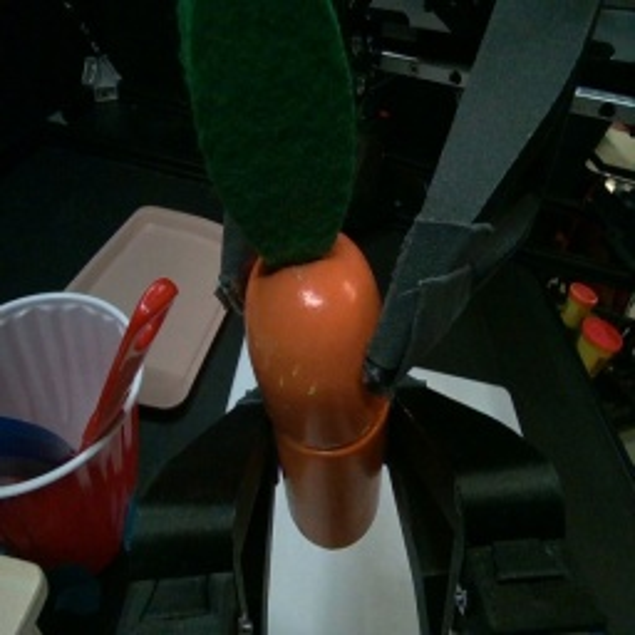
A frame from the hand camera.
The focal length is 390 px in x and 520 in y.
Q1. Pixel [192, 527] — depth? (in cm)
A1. 7.0

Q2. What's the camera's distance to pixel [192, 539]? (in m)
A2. 0.069

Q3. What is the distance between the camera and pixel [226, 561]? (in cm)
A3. 7.0

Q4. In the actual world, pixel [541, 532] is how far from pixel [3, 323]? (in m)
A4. 0.251

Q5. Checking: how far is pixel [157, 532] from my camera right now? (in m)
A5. 0.070

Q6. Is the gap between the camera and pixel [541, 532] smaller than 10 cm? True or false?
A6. True.

